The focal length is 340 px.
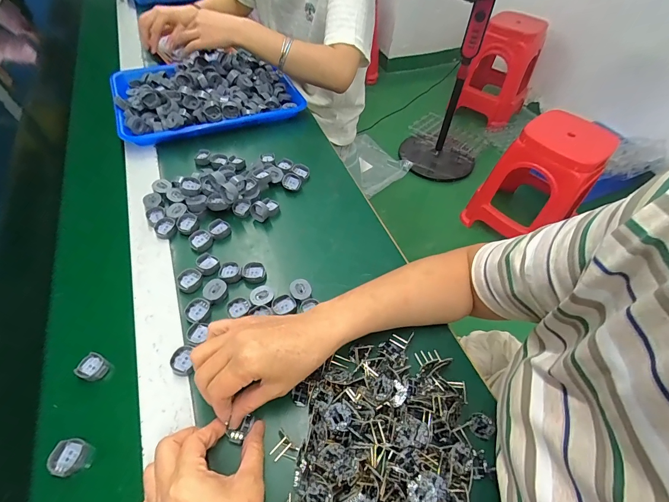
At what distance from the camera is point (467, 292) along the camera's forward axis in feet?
1.268

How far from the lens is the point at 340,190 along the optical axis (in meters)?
0.539

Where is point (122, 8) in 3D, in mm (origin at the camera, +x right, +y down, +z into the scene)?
(-596, -681, 944)

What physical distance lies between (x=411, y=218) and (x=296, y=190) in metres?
1.066

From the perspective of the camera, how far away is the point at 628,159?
1385 mm

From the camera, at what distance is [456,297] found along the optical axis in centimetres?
38.5

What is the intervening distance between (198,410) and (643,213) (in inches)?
15.88

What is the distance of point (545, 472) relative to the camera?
0.836 ft

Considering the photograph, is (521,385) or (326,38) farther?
(326,38)

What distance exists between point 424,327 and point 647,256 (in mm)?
221

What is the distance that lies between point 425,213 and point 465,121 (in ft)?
2.703

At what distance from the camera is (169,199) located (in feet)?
1.612

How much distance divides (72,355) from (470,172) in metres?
1.677

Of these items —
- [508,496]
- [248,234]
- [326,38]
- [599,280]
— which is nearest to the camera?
[599,280]

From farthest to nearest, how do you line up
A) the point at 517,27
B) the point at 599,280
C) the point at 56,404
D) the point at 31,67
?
1. the point at 517,27
2. the point at 31,67
3. the point at 56,404
4. the point at 599,280

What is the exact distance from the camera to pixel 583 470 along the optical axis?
23.5 cm

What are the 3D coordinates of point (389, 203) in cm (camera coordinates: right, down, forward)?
(25.2, -21.4, 152.5)

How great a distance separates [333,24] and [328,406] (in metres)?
0.653

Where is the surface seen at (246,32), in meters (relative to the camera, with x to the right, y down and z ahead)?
(-0.157, -0.389, 0.598)

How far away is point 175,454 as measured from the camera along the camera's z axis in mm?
283

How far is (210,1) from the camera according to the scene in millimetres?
824

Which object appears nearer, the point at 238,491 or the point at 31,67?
the point at 238,491

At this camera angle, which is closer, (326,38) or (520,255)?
(520,255)
